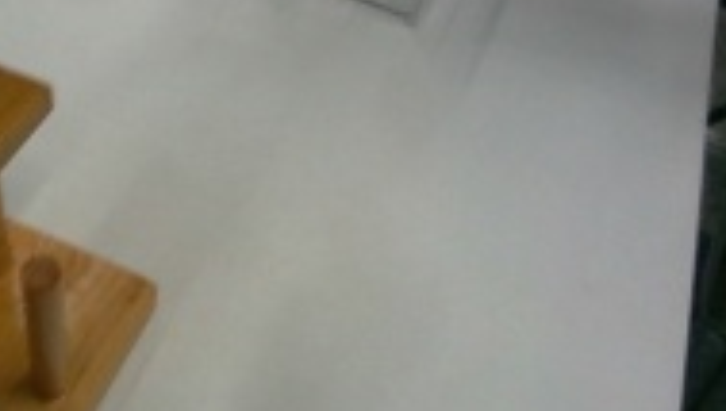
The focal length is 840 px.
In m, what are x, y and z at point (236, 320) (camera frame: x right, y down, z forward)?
(-0.042, 0.037, 0.273)

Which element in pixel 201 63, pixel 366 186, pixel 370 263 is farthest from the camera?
pixel 201 63

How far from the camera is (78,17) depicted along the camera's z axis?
1.140 ft

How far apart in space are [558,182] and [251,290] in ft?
0.441

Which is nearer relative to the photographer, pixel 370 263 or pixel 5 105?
pixel 5 105

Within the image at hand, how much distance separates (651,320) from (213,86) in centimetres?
18.3

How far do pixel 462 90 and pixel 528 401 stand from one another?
0.142 m

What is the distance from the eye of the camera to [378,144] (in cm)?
33.7

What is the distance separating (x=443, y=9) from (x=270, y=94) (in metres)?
0.109

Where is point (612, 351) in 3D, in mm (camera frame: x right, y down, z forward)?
(80, 47, 298)

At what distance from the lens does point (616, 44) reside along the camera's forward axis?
1.347 feet

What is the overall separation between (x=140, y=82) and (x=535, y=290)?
17.0cm

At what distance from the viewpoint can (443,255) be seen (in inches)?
12.14

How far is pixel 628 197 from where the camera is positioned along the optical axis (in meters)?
0.345

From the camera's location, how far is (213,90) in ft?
1.104

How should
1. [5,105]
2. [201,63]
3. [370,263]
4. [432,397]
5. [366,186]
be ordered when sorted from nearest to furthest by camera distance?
[5,105]
[432,397]
[370,263]
[366,186]
[201,63]

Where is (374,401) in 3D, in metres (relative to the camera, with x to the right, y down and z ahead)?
(0.002, 0.059, 0.266)

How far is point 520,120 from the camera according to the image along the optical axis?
1.190 feet

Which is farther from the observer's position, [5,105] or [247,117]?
[247,117]

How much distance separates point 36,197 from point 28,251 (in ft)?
0.125

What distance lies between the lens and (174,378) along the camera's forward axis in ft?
0.837

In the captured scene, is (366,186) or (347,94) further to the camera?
(347,94)

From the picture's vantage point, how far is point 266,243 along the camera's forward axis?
29.4 centimetres
